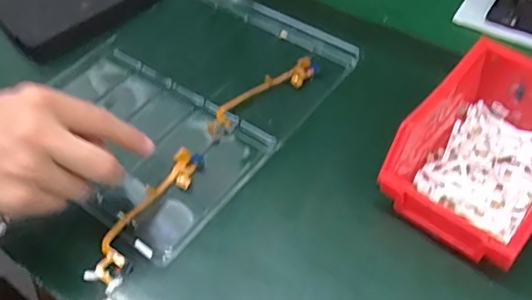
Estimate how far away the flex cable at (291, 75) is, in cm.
49.7
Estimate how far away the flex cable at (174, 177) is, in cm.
41.9
